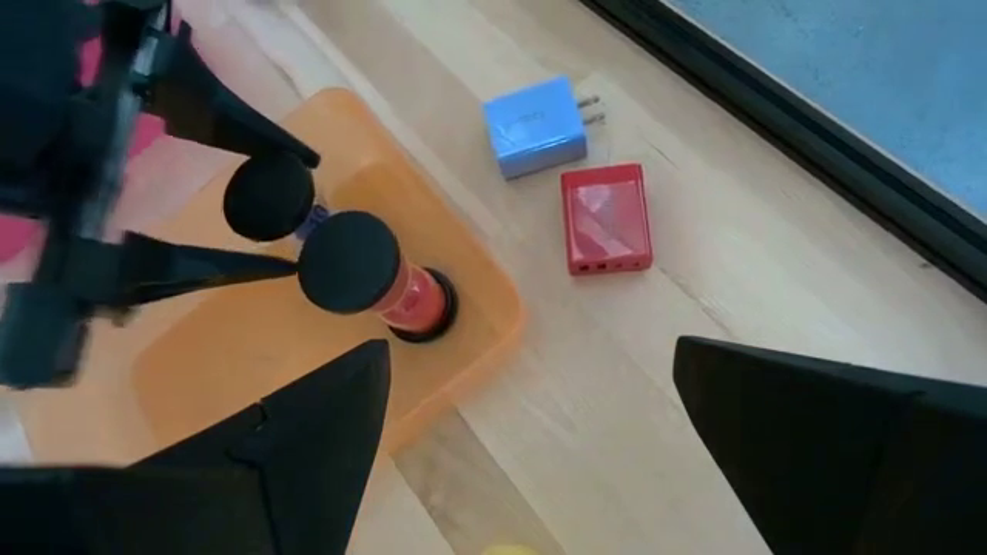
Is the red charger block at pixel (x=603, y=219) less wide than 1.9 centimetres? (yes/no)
no
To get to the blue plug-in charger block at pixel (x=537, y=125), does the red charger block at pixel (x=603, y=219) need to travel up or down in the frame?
up
